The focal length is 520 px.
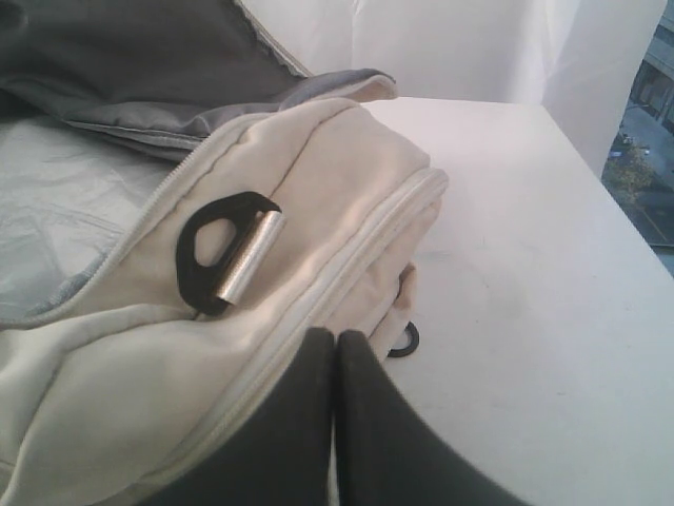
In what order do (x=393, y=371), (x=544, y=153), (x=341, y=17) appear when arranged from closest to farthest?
(x=393, y=371) → (x=544, y=153) → (x=341, y=17)

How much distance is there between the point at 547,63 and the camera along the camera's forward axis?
0.73 metres

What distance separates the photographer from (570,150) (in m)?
0.58

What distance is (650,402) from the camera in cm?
31.0

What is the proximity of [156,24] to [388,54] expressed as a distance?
401 millimetres

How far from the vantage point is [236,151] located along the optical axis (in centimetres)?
20.8

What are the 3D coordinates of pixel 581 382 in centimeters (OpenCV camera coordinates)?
(15.0, 9.3, 32.0)

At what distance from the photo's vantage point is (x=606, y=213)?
479mm

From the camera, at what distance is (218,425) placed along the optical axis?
0.15m

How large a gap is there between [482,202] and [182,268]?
1.182 feet

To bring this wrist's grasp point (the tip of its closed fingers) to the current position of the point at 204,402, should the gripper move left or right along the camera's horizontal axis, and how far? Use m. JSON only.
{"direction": "left", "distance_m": 0.037}

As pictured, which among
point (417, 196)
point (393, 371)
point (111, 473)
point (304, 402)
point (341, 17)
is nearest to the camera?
point (304, 402)

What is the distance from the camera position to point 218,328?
0.17 m

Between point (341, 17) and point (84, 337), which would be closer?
point (84, 337)

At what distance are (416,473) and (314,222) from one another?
153 millimetres

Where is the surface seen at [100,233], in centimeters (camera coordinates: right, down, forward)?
(-13.3, 0.2, 29.7)

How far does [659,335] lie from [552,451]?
0.14m

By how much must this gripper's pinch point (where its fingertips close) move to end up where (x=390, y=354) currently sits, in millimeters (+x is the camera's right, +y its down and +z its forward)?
(35, 47, 210)

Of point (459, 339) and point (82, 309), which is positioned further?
point (459, 339)

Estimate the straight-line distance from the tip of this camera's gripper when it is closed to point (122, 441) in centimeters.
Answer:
6.1

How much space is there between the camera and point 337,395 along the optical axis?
95mm

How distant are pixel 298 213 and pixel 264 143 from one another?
32 mm

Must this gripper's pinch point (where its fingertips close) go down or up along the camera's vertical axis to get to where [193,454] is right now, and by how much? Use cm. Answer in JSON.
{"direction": "down", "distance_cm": 3.2}

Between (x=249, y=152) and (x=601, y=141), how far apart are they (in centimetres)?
73.9

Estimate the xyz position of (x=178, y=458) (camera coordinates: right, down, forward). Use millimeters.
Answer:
(-44, 64, 147)

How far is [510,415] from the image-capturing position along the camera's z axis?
29.8cm

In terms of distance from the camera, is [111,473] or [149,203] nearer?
[111,473]
